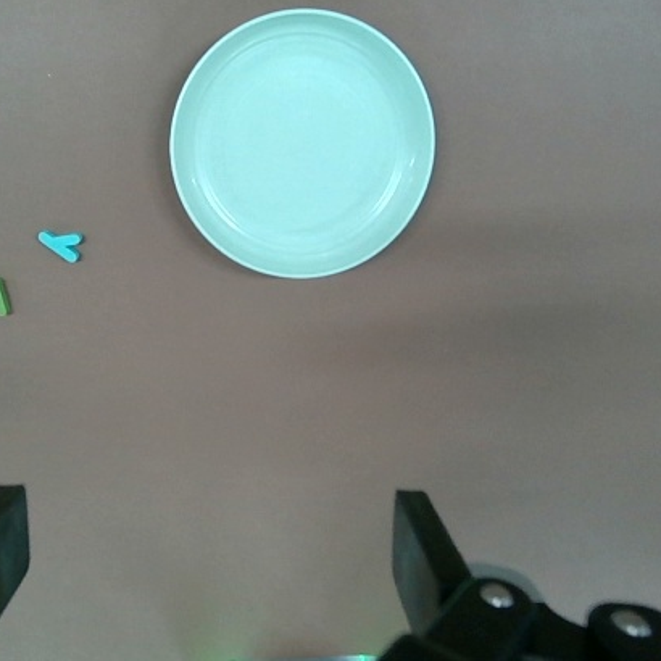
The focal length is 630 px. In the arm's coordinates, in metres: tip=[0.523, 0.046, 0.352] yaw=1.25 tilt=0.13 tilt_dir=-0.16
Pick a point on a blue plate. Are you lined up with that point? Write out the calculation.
Blue plate: pixel (305, 133)
Where the gripper would land: (230, 250)
Offset right in the image: about 0.059 m
Offset up in the image: about 0.089 m
Image right, in the arm's axes = (cos(yaw), sin(yaw)) = (cos(1.25), sin(1.25)) = (0.315, 0.949)
Image up, in the arm's axes = (-sin(yaw), cos(yaw)) = (-0.949, 0.315)
Move = offset right * image right + offset up * image up = 0.059 * (0.315, 0.949) + 0.089 * (-0.949, 0.315) = (-0.066, 0.084) m
Target = tip + move = (0.523, 0.046) + (-0.066, 0.084) = (0.457, 0.130) m
Length of the move = sqrt((-0.066)^2 + 0.084^2) = 0.107 m
Lined up (within 0.02 m)? 0.107 >= 0.02, so no
